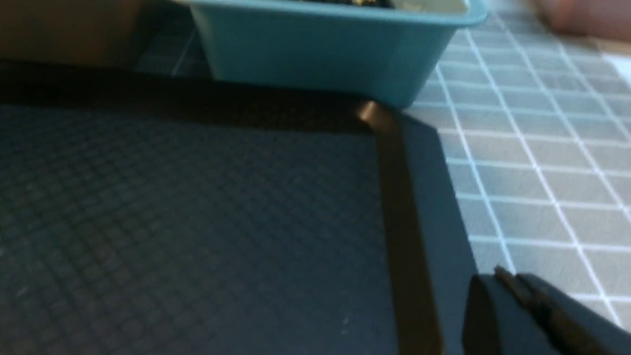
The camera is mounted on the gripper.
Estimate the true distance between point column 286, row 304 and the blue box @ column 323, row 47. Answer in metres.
0.194 meters
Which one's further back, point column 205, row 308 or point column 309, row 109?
point column 309, row 109
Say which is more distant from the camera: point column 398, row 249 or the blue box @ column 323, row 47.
the blue box @ column 323, row 47
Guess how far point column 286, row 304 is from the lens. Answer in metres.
0.255 meters
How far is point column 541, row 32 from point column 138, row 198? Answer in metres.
0.474 meters
